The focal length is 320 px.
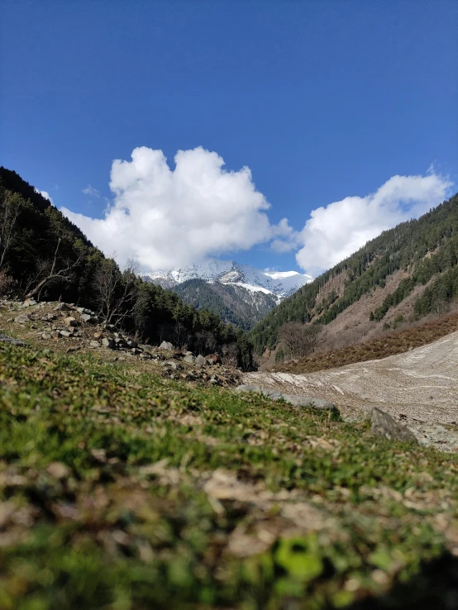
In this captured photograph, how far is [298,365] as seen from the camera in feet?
131

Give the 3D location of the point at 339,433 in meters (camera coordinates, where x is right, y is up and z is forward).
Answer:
(3.05, -3.55, 8.77)

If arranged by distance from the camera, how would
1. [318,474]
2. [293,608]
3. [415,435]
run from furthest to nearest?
[415,435]
[318,474]
[293,608]

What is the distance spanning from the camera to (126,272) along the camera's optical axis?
51.1m

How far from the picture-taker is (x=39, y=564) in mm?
2104

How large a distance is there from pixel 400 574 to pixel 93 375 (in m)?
8.86

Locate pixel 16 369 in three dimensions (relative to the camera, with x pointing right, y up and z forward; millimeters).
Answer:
(-5174, -1557, 7727)

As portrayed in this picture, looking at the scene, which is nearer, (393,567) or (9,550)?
(9,550)

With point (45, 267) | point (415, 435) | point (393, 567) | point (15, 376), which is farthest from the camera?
point (45, 267)

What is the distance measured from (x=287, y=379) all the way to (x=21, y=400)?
23.8 metres

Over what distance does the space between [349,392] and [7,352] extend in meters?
23.9

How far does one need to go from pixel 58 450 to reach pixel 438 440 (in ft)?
54.0

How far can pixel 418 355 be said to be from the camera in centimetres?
3328

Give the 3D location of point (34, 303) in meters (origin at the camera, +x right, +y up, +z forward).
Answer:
(-15.23, 0.10, 24.88)

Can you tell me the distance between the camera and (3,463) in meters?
3.16

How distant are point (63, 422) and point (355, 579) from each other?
3862 mm

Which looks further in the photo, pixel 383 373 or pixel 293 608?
pixel 383 373

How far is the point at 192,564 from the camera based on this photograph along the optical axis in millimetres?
2309

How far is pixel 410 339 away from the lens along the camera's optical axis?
39344mm

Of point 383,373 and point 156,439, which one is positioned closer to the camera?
point 156,439

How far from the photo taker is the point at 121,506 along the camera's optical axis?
2.89 m

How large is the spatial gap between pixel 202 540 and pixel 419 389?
28.1 meters

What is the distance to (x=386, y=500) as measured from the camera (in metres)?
4.15
